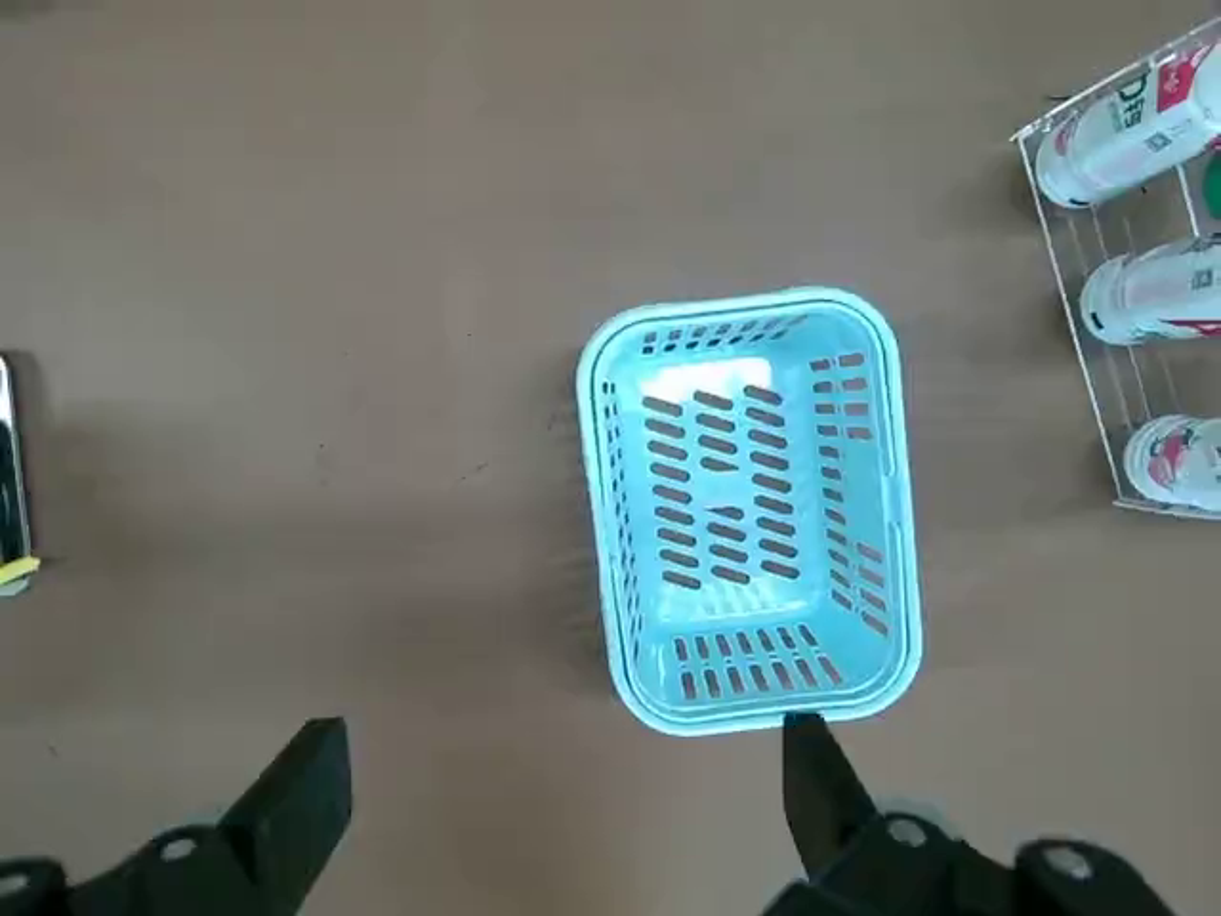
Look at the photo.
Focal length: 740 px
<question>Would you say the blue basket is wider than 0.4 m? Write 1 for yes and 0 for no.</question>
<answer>0</answer>
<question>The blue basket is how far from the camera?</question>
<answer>0.612 m</answer>
